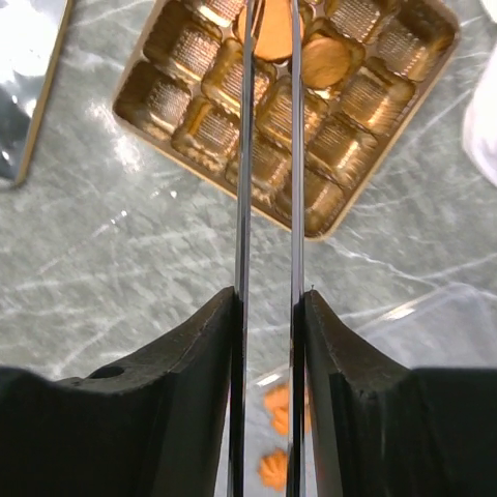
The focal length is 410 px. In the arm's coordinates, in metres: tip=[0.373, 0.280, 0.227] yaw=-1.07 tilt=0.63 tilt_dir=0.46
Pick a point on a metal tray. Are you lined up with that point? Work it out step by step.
Metal tray: at (177, 97)
Spot straight below the gripper: (271, 219)
Offset right in the picture ≈ -0.069 m
Offset up in the picture ≈ 0.088 m
Picture right, in the arm's axes = (cos(yaw), sin(yaw)) = (cos(-1.07), sin(-1.07)) = (0.480, -0.877)
Picture up, in the arm's axes = (-sin(yaw), cos(yaw)) = (0.877, 0.480)
Move = offset right × picture right + offset up × picture up = -0.069 × (0.480, -0.877) + 0.088 × (0.877, 0.480) = (0.044, 0.103) m
New position = tip + move = (0.373, 0.280) + (0.044, 0.103) = (0.417, 0.383) m
Distance to move = √(0.044² + 0.103²) = 0.112 m
Lined up (within 0.02 m)? 0.112 ≥ 0.02, so no
